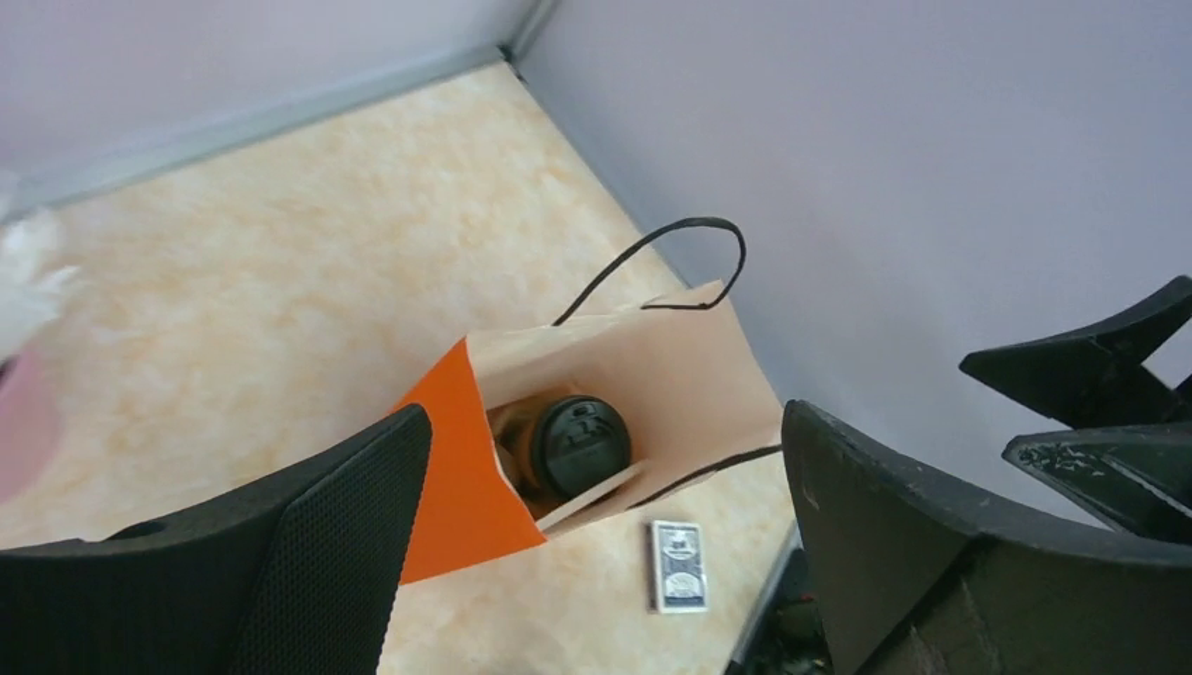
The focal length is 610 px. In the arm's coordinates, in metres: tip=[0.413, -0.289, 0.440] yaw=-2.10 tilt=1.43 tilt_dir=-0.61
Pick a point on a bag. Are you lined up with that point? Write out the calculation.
Bag: at (659, 362)
Spot straight below the gripper: (318, 604)
Gap right in the image: about 0.182 m
Gap up in the image: about 0.168 m
Image right, in the arm's axes = (cos(yaw), sin(yaw)) = (cos(-2.10), sin(-2.10)) = (-0.505, -0.863)
Image up, in the arm's axes = (-sin(yaw), cos(yaw)) = (0.863, -0.505)
Move = gap right * image right + gap up * image up = 0.182 * (-0.505, -0.863) + 0.168 * (0.863, -0.505) = (0.053, -0.242) m
Target = tip + move = (0.413, -0.289) + (0.053, -0.242) = (0.466, -0.531) m
Distance to move = sqrt(0.053^2 + (-0.242)^2) = 0.248 m
Lined up (within 0.02 m)? 0.248 >= 0.02, so no
